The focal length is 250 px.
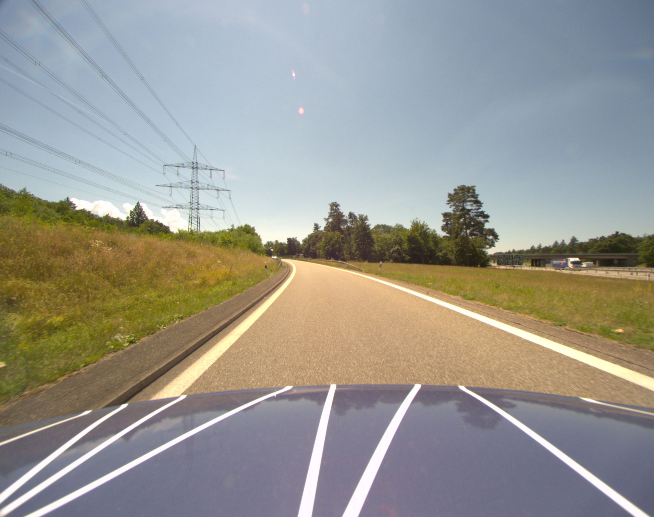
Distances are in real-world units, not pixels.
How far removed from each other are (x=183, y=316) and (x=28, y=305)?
9.41ft

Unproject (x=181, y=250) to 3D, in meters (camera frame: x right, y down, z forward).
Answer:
(-8.78, -0.50, 15.52)

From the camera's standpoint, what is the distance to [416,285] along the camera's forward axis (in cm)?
1254

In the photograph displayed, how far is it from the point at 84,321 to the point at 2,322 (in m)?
1.13

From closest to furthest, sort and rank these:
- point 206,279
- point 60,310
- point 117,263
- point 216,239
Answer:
point 60,310
point 117,263
point 206,279
point 216,239

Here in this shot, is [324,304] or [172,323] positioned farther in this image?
[324,304]

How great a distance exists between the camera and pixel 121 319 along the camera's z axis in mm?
6569

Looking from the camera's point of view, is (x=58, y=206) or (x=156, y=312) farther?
(x=58, y=206)

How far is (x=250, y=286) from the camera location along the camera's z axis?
12.8 metres

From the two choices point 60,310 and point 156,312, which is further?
point 156,312

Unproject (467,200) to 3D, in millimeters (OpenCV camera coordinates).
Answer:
(27908, -11417, 48597)

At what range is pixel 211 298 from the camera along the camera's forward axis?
31.3 ft

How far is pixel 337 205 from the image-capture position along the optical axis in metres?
65.2

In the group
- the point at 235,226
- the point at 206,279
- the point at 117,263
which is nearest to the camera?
the point at 117,263

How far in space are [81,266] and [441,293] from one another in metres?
12.1

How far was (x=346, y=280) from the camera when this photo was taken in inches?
615

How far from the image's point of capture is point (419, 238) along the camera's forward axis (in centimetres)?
5249

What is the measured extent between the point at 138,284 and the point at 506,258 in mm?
85580

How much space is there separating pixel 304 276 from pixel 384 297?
11774 millimetres

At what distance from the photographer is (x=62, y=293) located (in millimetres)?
6615

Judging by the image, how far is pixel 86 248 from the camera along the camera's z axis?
9248 millimetres

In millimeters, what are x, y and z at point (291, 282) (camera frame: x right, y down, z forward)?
(-2209, 1565, 16096)

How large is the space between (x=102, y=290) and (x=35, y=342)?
3.50m
